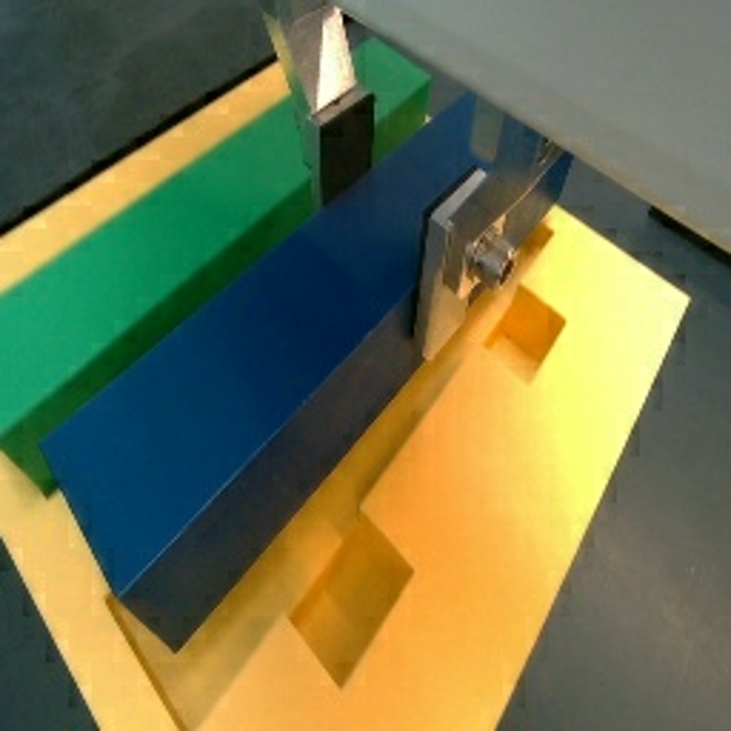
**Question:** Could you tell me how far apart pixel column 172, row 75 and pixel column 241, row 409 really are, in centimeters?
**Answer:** 27.4 cm.

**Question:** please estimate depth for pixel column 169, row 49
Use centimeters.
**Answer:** 30.3 cm.

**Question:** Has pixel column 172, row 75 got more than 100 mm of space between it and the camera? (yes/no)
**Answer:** Yes.

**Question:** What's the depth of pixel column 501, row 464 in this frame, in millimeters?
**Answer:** 150 mm.

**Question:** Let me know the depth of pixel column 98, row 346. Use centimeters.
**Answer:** 13.3 cm.

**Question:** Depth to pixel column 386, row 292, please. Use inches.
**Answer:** 4.8 in.

